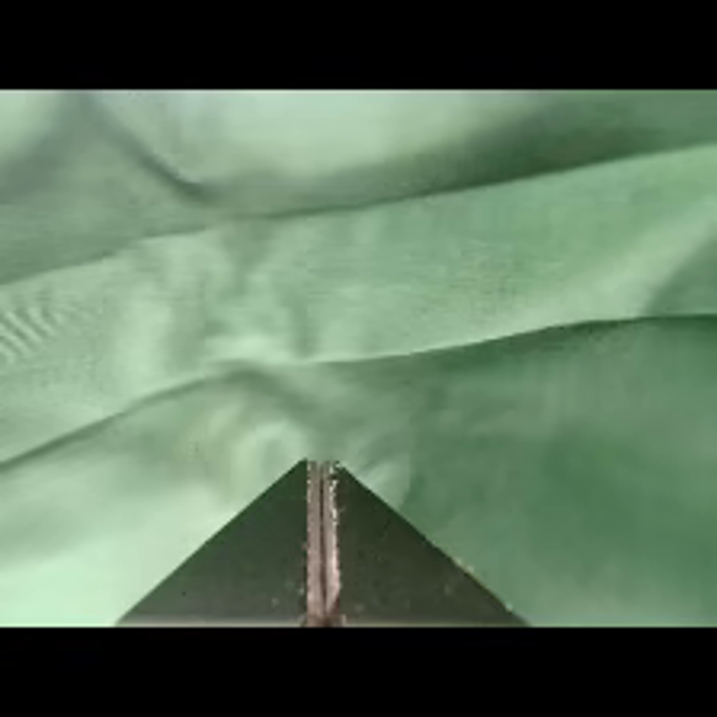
The actual distance between the spot at pixel (20,145) and the spot at pixel (30,120) is close to 6mm.
Relative to the camera, the spot at pixel (30,120) sits at a depth of 168mm.
The spot at pixel (20,145) sits 169mm from the camera.
The depth of the spot at pixel (20,219) is 177mm.
The spot at pixel (27,216) appears at a camera distance of 178mm.
